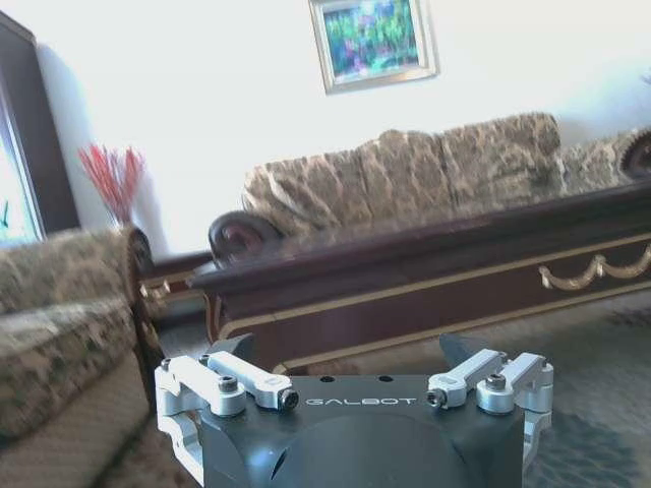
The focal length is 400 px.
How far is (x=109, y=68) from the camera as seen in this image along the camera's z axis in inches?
102.64

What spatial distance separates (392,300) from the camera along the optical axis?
28.32 inches

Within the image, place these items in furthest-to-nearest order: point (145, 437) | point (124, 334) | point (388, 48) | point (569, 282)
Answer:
point (388, 48) > point (145, 437) > point (124, 334) > point (569, 282)

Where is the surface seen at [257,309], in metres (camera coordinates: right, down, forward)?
(-0.121, 0.105, 0.702)

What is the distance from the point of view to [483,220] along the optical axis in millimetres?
693

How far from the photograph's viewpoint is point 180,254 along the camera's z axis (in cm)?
192.9

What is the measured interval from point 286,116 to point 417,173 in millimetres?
967

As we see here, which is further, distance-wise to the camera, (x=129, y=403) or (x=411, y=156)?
(x=411, y=156)

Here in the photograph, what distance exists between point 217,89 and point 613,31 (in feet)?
9.18

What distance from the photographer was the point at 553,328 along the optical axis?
1.43 m

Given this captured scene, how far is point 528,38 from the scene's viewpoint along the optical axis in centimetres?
277.3

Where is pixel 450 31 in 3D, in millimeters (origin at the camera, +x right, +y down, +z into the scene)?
(845, -1507, 2739)

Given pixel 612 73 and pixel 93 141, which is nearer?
pixel 93 141

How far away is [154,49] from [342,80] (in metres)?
1.26

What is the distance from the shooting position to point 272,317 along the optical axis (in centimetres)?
70.5

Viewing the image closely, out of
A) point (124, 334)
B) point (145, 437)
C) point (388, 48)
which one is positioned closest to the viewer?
point (124, 334)

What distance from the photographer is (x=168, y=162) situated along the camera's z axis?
267.6cm

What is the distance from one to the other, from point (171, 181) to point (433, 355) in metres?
2.08

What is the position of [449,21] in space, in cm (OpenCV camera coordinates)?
(83.7, -156.8, 273.4)

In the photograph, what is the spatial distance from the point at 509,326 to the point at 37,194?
2.55 m

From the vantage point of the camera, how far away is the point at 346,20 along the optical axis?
2.68 m

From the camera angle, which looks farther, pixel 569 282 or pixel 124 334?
pixel 124 334

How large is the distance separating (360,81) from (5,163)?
2.19m
